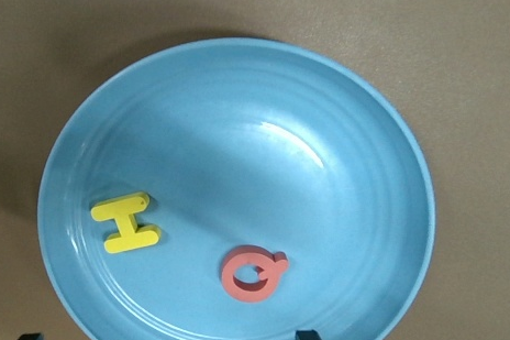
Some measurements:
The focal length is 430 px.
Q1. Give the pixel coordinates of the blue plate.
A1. (x=339, y=136)

